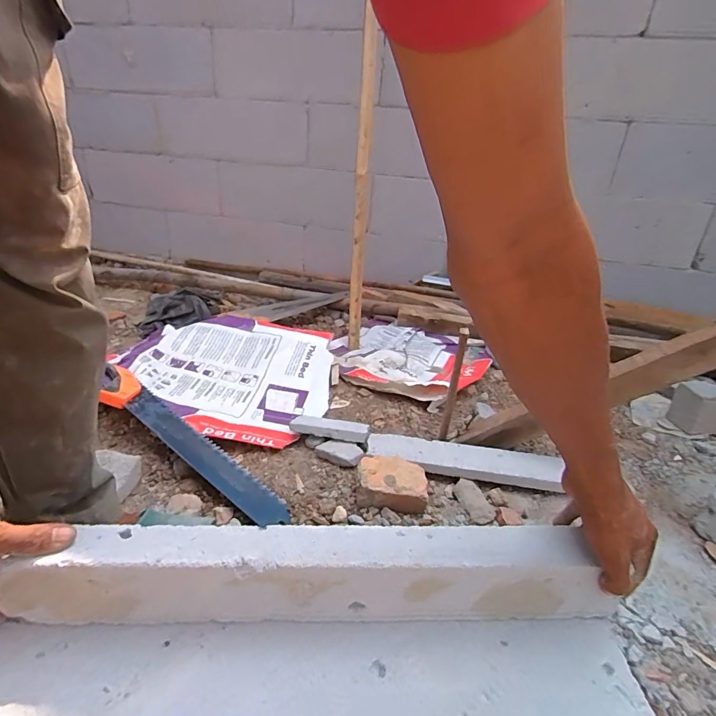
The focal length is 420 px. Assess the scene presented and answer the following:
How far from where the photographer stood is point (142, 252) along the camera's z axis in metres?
1.796

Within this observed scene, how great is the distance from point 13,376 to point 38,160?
0.205 meters

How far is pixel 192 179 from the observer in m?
1.670

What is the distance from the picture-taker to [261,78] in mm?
1469

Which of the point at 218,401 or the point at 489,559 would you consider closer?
the point at 489,559

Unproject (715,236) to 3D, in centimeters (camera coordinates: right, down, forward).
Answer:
(115.5, -39.2, 136.3)

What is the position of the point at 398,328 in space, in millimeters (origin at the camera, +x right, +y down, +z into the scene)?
(124, -90, 1280)

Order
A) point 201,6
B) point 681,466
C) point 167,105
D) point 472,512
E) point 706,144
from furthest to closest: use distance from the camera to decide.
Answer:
point 167,105 > point 201,6 > point 706,144 > point 681,466 > point 472,512

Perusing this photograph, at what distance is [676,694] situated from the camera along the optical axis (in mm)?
447

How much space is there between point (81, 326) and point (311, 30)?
1387 millimetres

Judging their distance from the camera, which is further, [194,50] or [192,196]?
[192,196]

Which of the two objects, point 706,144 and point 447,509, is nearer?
point 447,509

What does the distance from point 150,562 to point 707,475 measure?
90.8 cm

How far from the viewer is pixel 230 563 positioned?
375 millimetres

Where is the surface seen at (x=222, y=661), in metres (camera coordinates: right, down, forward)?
(-0.120, 0.268, 0.373)

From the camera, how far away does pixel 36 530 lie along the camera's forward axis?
359 millimetres

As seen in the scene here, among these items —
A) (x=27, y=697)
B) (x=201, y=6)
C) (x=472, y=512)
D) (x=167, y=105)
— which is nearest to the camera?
(x=27, y=697)

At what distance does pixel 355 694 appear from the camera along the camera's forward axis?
36.6cm

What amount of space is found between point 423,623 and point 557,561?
0.144 metres

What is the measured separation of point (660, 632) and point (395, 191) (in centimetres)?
142.0

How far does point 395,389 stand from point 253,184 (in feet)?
3.566

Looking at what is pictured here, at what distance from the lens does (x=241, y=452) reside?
76.9 cm

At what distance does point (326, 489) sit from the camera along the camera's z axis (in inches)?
27.05
